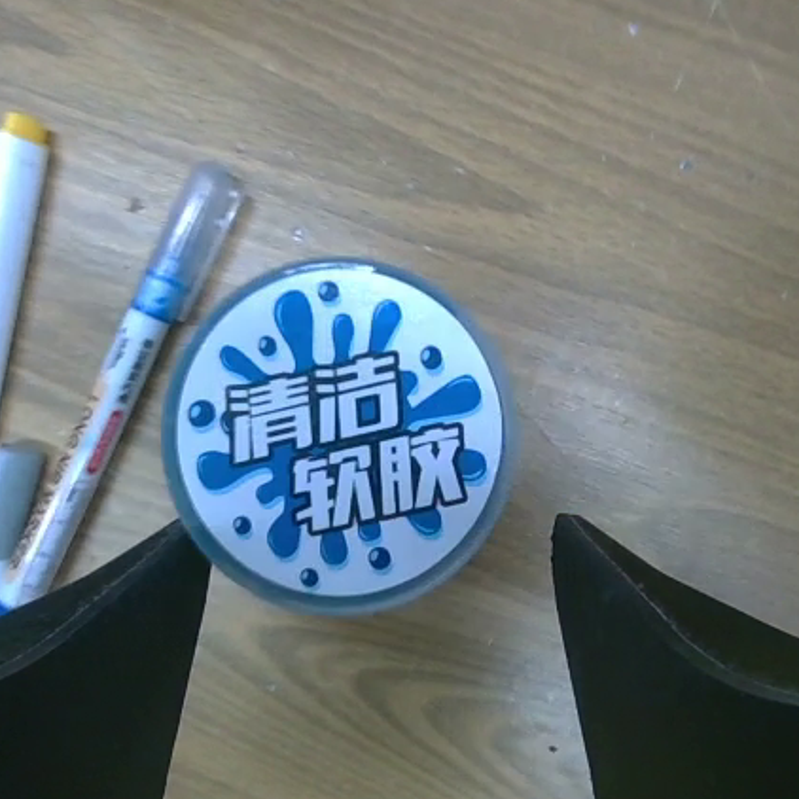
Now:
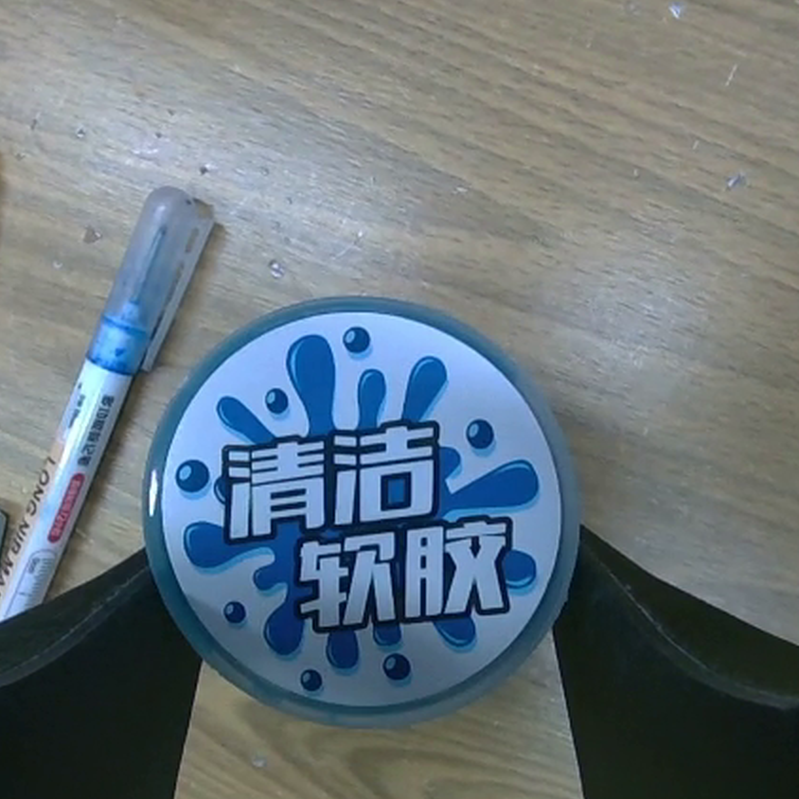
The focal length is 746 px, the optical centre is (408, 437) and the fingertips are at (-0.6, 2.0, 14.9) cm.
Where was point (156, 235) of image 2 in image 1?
[196, 203]
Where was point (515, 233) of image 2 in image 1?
[504, 206]
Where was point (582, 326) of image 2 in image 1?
[560, 284]
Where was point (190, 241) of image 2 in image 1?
[225, 209]
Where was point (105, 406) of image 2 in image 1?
[145, 348]
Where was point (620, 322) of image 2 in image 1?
[592, 281]
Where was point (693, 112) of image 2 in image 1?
[650, 110]
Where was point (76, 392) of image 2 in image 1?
[119, 337]
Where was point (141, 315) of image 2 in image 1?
[180, 270]
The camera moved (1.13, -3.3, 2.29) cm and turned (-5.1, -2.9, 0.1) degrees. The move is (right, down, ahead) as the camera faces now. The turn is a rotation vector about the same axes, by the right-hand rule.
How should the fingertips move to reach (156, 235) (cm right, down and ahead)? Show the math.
Match in image 1: (196, 203)
Lens distortion: small
Without the rotation = (196, 203) rotated by (5.1, 2.9, -0.1) degrees = (230, 132)
Disparity in y = 132 - 235 = -103 px
Pixels from centre = 132 - 437 = -305 px
Depth = (focal length × move down - pixels from centre × move ahead) / disparity = (746 × (-3.3) - (-305) × 2.29) / (-103) = (-2461.8 - (-698.45)) / (-103) = -1763.35 / (-103) = 17.1 cm
Right of the camera = (x - centre x) × depth / focal length = (156 - 408) × 17.1 / 746 = -5.8 cm
Down from the camera = (y - centre y) × depth / focal length = (235 - 437) × 17.1 / 746 = -4.6 cm
Offset = (right, down, depth) - fingertips = (-5.8, -4.6, 17.1) - (-0.6, 2.0, 14.9) = (-5.2, -6.6, 2.2) cm
Would the fingertips close on that exact spot? no
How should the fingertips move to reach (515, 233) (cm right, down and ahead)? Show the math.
Match in image 1: (504, 206)
Lens distortion: small
Without the rotation = (504, 206) rotated by (5.1, 2.9, -0.1) degrees = (546, 129)
Disparity in y = 129 - 233 = -104 px
Pixels from centre = 129 - 437 = -308 px
Depth = (focal length × move down - pixels from centre × move ahead) / disparity = (746 × (-3.3) - (-308) × 2.29) / (-104) = (-2461.8 - (-705.32)) / (-104) = -1756.48 / (-104) = 16.9 cm
Right of the camera = (x - centre x) × depth / focal length = (515 - 408) × 16.9 / 746 = 2.4 cm
Down from the camera = (y - centre y) × depth / focal length = (233 - 437) × 16.9 / 746 = -4.6 cm
Offset = (right, down, depth) - fingertips = (2.4, -4.6, 16.9) - (-0.6, 2.0, 14.9) = (3.0, -6.6, 2.0) cm
Would the fingertips close on that exact spot? no
